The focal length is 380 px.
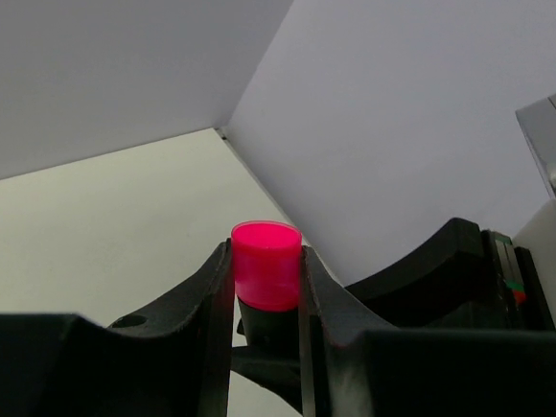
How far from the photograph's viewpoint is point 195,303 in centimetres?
8.7

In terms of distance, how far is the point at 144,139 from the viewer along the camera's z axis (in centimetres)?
71.2

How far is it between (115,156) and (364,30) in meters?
0.482

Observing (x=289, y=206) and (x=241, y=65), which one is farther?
(x=289, y=206)

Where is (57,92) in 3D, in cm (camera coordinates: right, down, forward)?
(-29.1, -15.4, 49.8)

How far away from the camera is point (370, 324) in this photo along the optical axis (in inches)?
2.97

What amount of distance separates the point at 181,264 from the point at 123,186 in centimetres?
17.1

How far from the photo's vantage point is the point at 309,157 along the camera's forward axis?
76.8 centimetres

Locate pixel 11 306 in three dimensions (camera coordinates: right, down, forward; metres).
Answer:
(-0.339, 0.124, 0.477)

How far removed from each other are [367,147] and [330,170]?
98 millimetres

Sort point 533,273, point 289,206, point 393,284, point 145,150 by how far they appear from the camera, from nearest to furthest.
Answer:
point 533,273, point 393,284, point 145,150, point 289,206

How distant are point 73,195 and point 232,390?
0.392 meters

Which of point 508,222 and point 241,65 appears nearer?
point 508,222

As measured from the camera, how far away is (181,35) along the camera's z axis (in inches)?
22.05

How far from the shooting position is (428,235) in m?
0.654

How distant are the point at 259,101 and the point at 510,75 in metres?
0.471

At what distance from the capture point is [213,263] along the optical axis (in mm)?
119

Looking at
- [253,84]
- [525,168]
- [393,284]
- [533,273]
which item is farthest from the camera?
[253,84]

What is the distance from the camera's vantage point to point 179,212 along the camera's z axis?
0.679 metres

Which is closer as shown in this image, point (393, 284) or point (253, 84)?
point (393, 284)

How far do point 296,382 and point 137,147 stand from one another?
63.9cm

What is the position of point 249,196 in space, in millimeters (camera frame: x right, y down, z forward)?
(-59, -26, 786)

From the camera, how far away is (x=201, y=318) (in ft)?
0.258
